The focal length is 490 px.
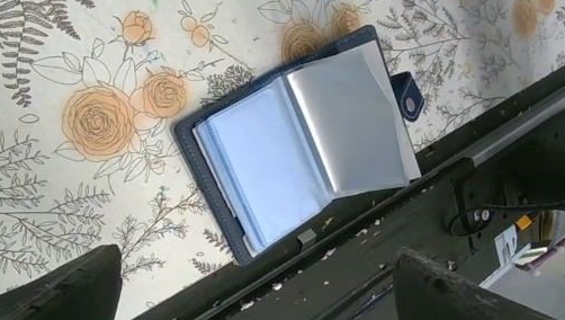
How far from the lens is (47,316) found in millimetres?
94

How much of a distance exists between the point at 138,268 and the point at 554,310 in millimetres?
478

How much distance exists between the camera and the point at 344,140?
1.068 feet

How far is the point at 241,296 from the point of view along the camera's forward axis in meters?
0.324

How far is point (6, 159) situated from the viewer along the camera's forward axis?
24.0cm

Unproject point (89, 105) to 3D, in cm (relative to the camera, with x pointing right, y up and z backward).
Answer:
(-10.6, 3.0, -26.2)

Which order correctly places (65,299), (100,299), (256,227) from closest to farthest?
1. (65,299)
2. (100,299)
3. (256,227)

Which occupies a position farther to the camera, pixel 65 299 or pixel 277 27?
pixel 277 27

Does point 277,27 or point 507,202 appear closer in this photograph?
point 277,27

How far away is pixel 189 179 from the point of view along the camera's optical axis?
29.6 cm

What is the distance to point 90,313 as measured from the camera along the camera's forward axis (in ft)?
0.384

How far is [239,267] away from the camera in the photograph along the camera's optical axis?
0.321 m

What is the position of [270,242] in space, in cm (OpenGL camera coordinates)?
(-0.8, -5.5, -31.8)

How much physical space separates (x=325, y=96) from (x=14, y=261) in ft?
0.681

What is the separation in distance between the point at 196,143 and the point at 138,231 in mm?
62

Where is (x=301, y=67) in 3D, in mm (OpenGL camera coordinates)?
(11, 59, -318)

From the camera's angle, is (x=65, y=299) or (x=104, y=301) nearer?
(x=65, y=299)

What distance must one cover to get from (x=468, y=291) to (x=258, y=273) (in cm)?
23.9

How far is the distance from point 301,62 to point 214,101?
0.065 metres

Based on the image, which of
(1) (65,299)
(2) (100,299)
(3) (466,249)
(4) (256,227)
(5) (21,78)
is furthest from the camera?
(3) (466,249)

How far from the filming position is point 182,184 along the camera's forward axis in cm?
29.4

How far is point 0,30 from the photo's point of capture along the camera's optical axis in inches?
9.31

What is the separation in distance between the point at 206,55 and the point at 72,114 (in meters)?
0.087
